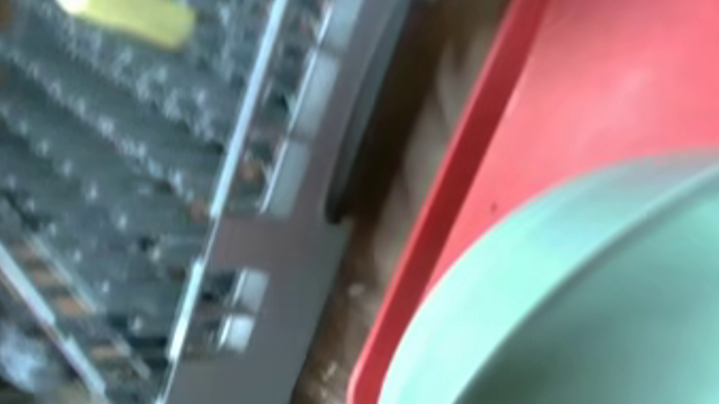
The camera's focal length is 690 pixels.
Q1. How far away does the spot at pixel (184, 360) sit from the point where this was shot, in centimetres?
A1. About 40.8 cm.

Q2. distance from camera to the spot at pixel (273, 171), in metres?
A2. About 0.411 m.

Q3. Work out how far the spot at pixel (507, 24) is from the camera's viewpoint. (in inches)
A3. About 14.7 in.

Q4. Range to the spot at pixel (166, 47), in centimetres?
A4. About 56.3 cm.

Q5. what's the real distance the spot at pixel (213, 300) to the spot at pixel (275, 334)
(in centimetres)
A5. About 4.7 cm.

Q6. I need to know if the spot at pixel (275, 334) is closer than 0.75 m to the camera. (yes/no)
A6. Yes.

